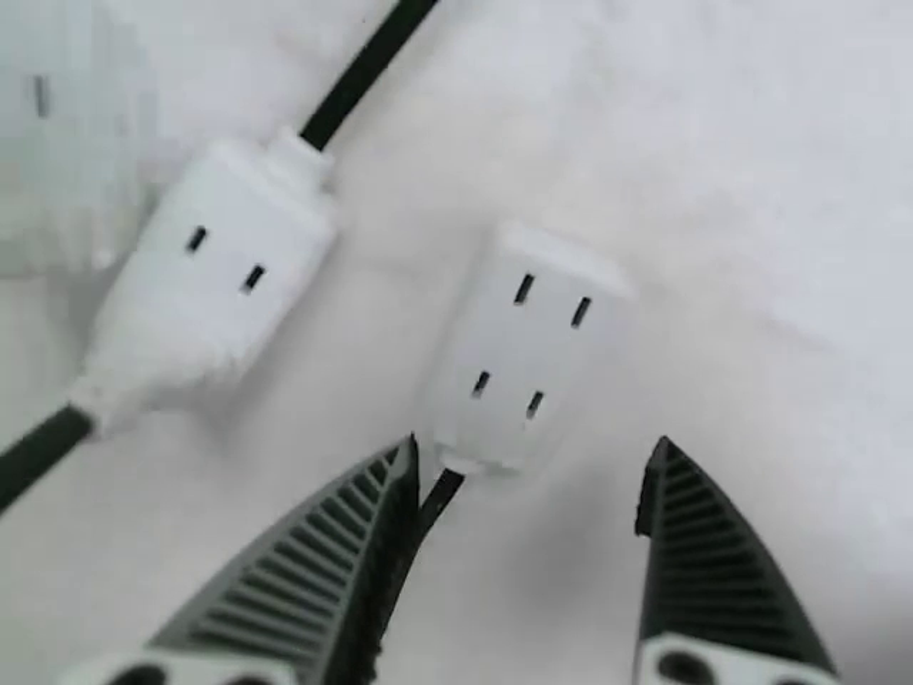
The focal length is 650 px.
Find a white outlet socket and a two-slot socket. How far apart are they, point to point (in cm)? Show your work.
White outlet socket: at (531, 331), depth ≈ 13.9 cm
Two-slot socket: at (528, 281), depth ≈ 13.5 cm
Offset across the image ≈ 1.0 cm
Depth offset = 13.9 - 13.5 = 0.4 cm
Total distance = √(offset across the image² + depth offset²) = √(1.0² + 0.4²) = 1.1 cm
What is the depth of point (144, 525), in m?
0.17
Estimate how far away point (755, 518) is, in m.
0.17
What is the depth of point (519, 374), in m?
0.14
